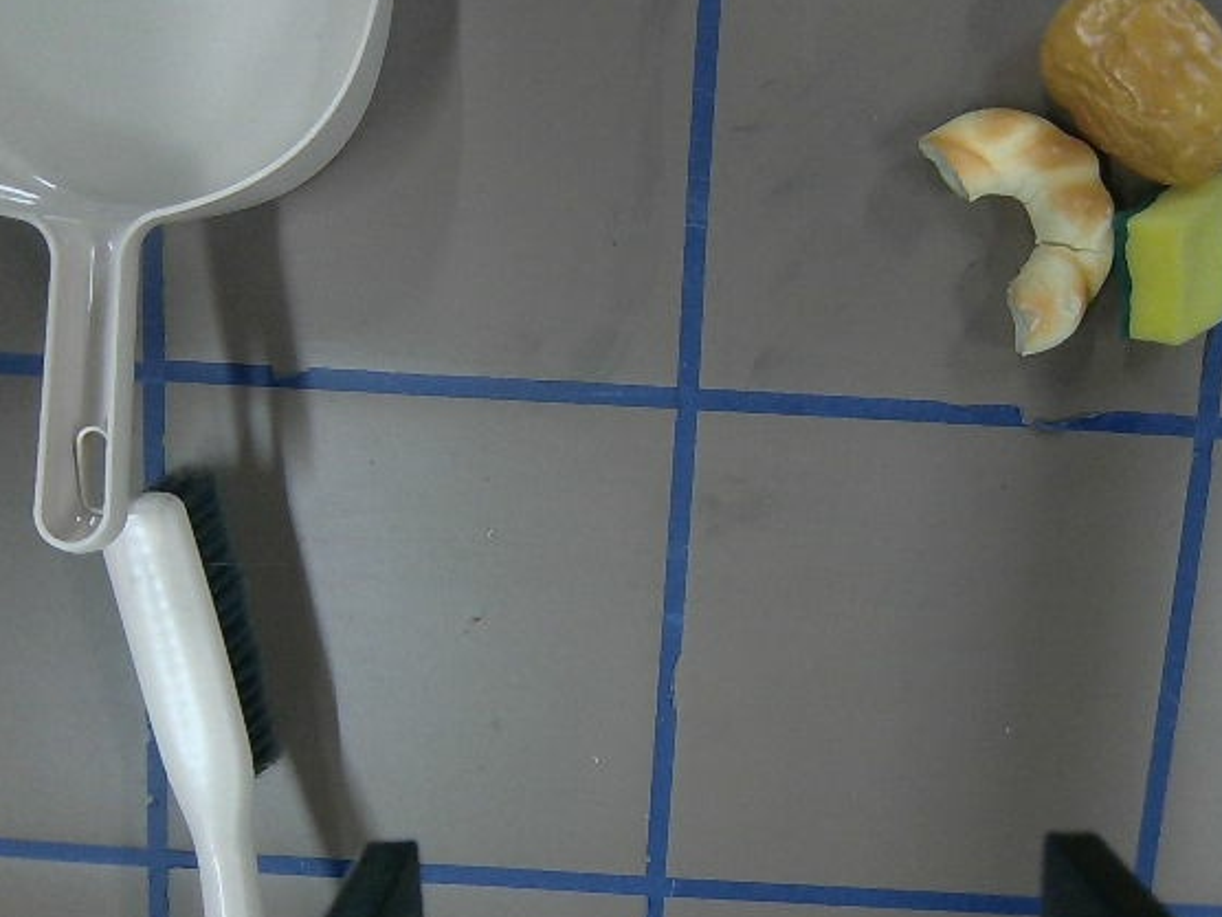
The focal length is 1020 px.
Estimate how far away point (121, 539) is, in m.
0.42
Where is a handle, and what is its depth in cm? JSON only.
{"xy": [93, 293], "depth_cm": 39.3}
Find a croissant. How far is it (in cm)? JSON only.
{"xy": [992, 150], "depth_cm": 42.1}
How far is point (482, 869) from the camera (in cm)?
49.5
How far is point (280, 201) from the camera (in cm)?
45.3
